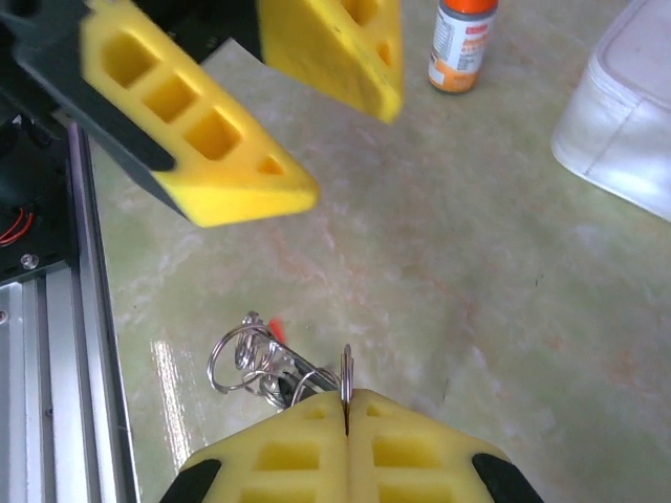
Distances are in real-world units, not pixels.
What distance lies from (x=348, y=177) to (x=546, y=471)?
279 millimetres

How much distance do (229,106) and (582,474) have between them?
1.013ft

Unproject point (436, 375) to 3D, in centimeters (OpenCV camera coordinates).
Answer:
(7.2, 9.1, 29.9)

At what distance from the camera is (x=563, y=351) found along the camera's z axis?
302mm

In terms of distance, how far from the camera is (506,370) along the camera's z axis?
29.8cm

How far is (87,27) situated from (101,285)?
322 mm

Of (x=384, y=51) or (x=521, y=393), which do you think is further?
(x=521, y=393)

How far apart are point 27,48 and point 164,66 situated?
26 mm

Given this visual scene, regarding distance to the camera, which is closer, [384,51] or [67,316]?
[384,51]

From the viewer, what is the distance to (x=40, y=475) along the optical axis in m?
0.284

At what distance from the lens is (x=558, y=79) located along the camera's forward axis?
0.437 metres

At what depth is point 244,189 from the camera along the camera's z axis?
98 mm

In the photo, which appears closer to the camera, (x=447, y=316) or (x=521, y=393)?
(x=521, y=393)

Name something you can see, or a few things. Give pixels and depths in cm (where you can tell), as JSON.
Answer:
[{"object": "thin metal keyring", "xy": [345, 369]}, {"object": "orange-capped pill bottle", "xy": [461, 43], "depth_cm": 37.8}, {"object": "white rounded case", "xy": [621, 116], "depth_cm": 31.1}, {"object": "metal rail", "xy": [42, 347], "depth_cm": 32.8}]

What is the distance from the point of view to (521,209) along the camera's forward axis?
0.362 metres

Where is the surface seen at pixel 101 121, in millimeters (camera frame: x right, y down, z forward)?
(-51, -28, 87)

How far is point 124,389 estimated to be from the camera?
30.7 centimetres

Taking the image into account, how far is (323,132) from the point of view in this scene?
41.9 centimetres
